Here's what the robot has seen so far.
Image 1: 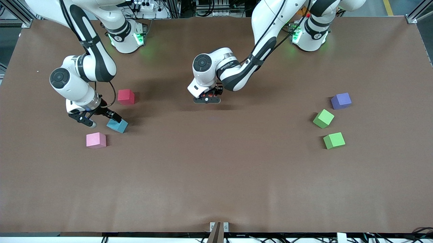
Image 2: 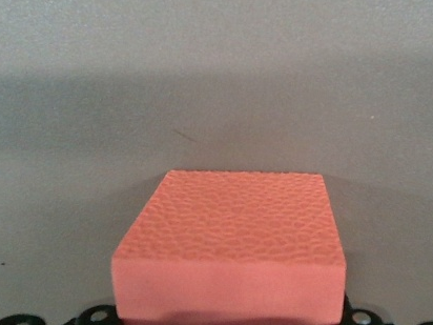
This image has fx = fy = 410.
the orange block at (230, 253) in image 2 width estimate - 6 centimetres
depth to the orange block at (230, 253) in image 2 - 10 centimetres
